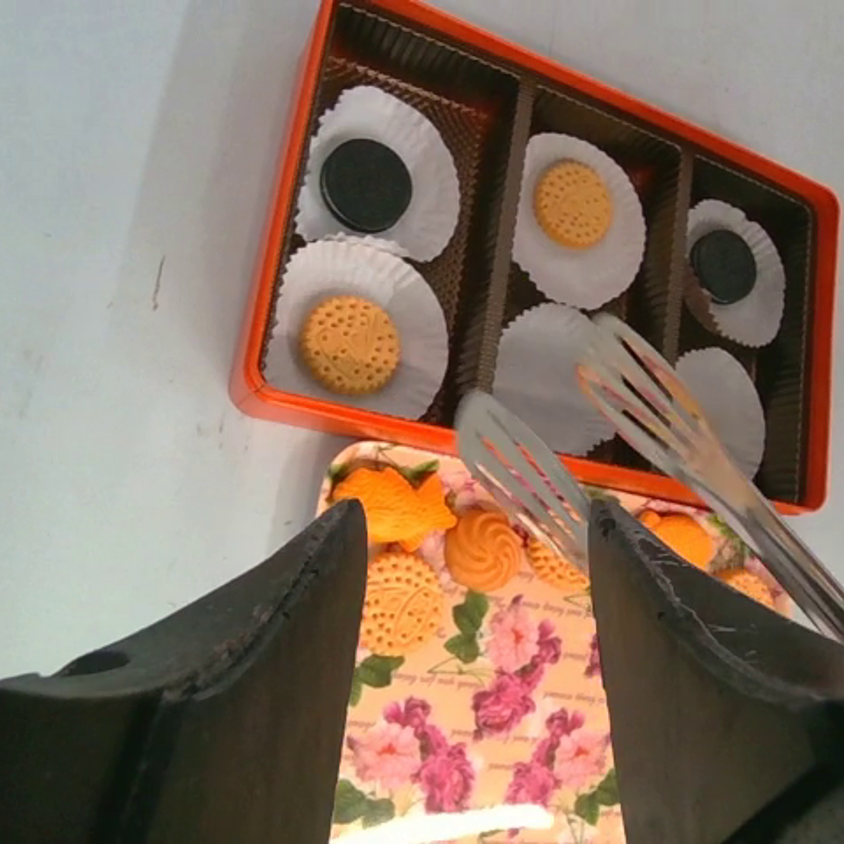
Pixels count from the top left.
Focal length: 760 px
Question: To tow the orange cookie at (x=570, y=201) toward the nearer side edge of the picture, do you pull it left?
A. no
B. yes
Answer: A

Question: Would rotating the camera to the right push the orange cookie further from the centre of view?
A. no
B. yes
Answer: A

